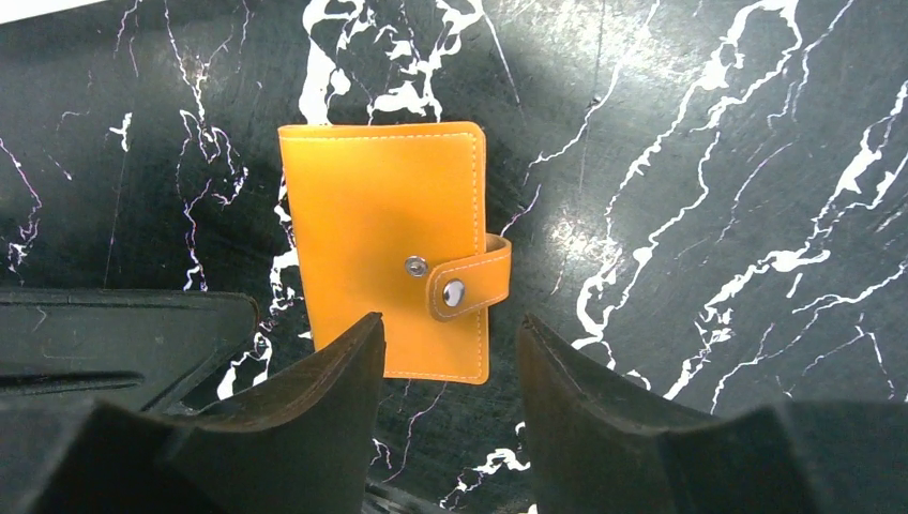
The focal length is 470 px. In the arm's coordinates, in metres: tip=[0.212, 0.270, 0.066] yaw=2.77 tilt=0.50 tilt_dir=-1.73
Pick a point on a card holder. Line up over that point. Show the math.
Card holder: pixel (402, 257)
Where the gripper would land: (453, 302)
Offset right in the picture: about -0.021 m
Offset up in the picture: about 0.010 m
Picture right, in the arm's axes = (cos(yaw), sin(yaw)) = (cos(2.77), sin(2.77)) = (-0.932, 0.363)
Picture up, in the arm's axes = (-sin(yaw), cos(yaw)) = (-0.363, -0.932)
Move = offset right * picture right + offset up * picture up = -0.021 * (-0.932, 0.363) + 0.010 * (-0.363, -0.932) = (0.016, -0.017) m
Target = tip + move = (0.212, 0.270) + (0.016, -0.017) = (0.228, 0.253) m
Length of the move = sqrt(0.016^2 + (-0.017)^2) = 0.023 m
Lined up before moving (within 0.02 m)? 0.023 >= 0.02, so no
